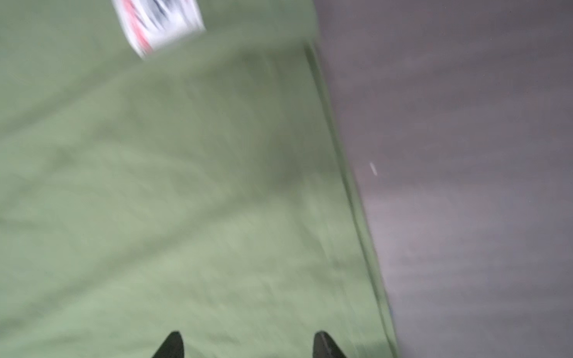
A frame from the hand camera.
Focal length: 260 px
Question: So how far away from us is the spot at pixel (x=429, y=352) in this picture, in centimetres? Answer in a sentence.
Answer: In this image, the depth of the spot at pixel (x=429, y=352) is roughly 17 centimetres.

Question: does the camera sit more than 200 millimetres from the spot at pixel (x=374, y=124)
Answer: No.

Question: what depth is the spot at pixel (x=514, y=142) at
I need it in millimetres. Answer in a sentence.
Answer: The range from the camera to the spot at pixel (x=514, y=142) is 144 millimetres.

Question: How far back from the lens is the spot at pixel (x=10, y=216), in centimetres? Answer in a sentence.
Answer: The camera is separated from the spot at pixel (x=10, y=216) by 16 centimetres.

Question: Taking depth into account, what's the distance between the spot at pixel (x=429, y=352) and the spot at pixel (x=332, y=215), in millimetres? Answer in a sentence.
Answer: In the real scene, the spot at pixel (x=429, y=352) and the spot at pixel (x=332, y=215) are separated by 105 millimetres, point to point.

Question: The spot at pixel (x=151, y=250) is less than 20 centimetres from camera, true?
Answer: Yes.

